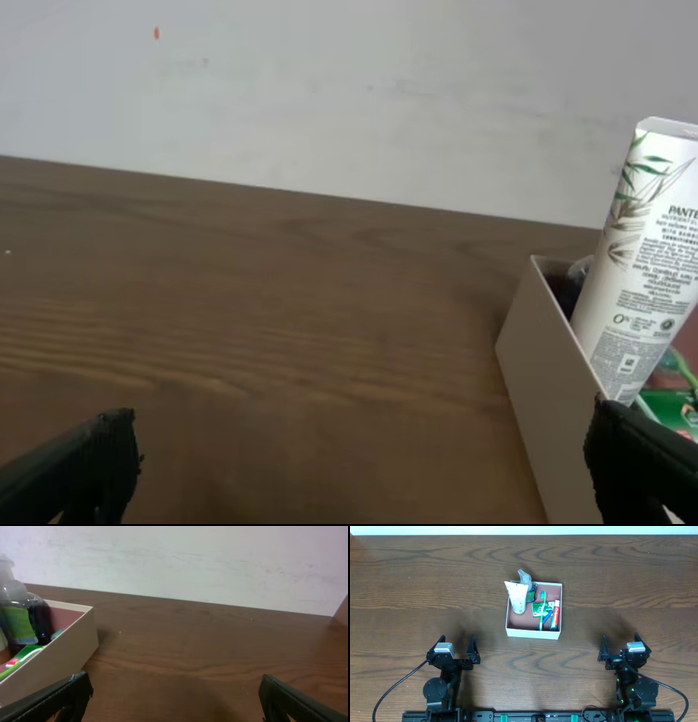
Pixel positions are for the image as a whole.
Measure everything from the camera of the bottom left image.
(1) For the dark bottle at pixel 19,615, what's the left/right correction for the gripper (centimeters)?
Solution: 26.2 left
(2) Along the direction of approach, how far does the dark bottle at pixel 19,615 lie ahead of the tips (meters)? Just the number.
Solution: 0.203
